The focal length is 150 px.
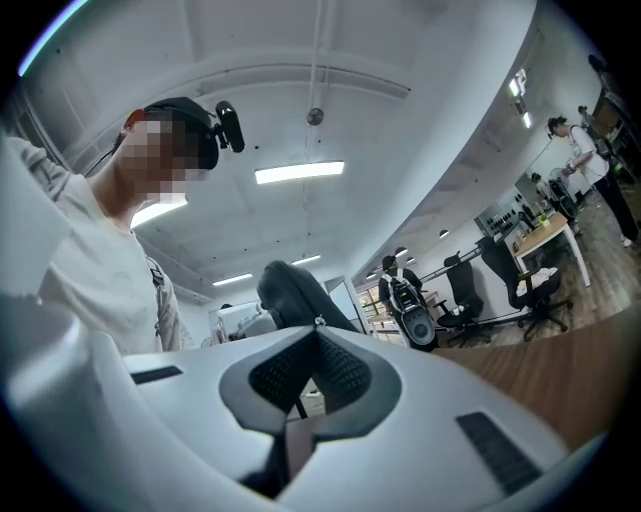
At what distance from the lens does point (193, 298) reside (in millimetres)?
4402

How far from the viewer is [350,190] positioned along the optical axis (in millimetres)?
3618

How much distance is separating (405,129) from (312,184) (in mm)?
2060

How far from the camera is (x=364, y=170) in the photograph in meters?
3.113

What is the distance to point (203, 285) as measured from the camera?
4827 millimetres

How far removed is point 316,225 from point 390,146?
2.881m

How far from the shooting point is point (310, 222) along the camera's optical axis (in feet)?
14.242

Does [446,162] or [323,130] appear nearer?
[446,162]

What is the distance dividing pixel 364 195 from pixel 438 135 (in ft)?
7.255

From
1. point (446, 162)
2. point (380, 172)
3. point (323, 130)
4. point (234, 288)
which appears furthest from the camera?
point (234, 288)

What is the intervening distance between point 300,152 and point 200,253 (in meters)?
3.917

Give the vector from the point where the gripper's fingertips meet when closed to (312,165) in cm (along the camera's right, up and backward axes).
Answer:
(-6.1, 117.1, -167.8)

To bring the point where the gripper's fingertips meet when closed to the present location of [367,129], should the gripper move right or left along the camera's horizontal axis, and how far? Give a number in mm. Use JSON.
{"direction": "right", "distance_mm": 875}

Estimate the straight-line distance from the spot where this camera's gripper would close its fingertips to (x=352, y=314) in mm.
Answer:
3462

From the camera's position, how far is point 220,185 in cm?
237.3

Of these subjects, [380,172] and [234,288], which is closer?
[380,172]

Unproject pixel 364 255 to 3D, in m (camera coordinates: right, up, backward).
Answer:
(1.382, -0.096, -4.443)

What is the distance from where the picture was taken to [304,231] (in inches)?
183.90

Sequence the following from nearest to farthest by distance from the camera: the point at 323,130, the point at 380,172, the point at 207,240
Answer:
1. the point at 323,130
2. the point at 380,172
3. the point at 207,240

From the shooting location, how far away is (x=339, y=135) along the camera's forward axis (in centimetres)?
220.4

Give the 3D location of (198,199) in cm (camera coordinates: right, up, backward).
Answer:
(-233.1, 103.4, -241.0)

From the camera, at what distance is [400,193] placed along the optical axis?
2.521 metres

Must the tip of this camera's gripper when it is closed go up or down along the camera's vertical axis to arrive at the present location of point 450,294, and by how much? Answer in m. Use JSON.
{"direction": "down", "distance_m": 0.612}

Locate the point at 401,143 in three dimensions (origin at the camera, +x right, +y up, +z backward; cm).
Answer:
(142.1, 187.1, -206.7)

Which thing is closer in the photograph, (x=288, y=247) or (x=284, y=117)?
(x=284, y=117)

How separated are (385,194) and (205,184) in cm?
348.9

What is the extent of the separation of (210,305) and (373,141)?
6956 millimetres
